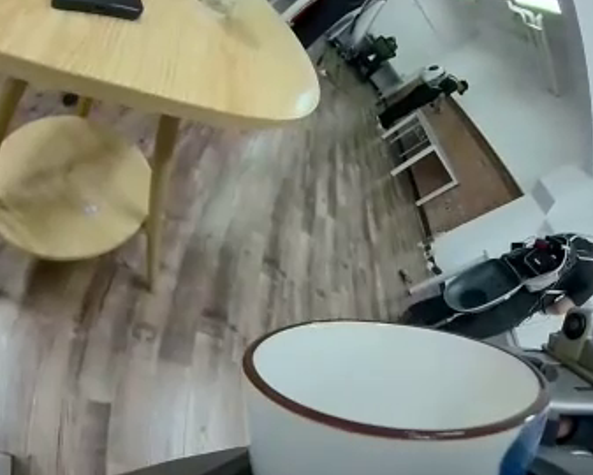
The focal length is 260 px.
Input: i need the depth for the surface at [352, 152]
In meters, please. Roughly is fine. Tell me briefly.
Output: Roughly 2.8 m from the viewpoint.
Input: i need the depth for the surface at [161, 372]
In meters, please. Roughly is fine. Tell me briefly.
Output: Roughly 0.7 m from the viewpoint.
Input: i need the depth for the surface at [234, 306]
In meters, please. Roughly is fine. Tell me briefly.
Output: Roughly 1.0 m from the viewpoint.
Input: i need the depth for the surface at [329, 277]
In meters, please. Roughly is fine. Tell me briefly.
Output: Roughly 1.4 m from the viewpoint.
Input: i need the depth for the surface at [498, 180]
In meters, please. Roughly is fine. Tell me briefly.
Output: Roughly 2.7 m from the viewpoint.
Input: i need the depth for the surface at [284, 292]
In meters, please. Roughly is fine. Tell me briefly.
Output: Roughly 1.2 m from the viewpoint.
Input: How much is the distance from the surface at [234, 306] to the surface at [352, 152], in meters? Roughly is fine. Tell me briefly.
Output: Just about 2.3 m.
Input: What is the distance between the camera and the surface at [456, 175], in meters? Roughly is fine. Tell me briefly.
Output: Depth: 3.2 m.
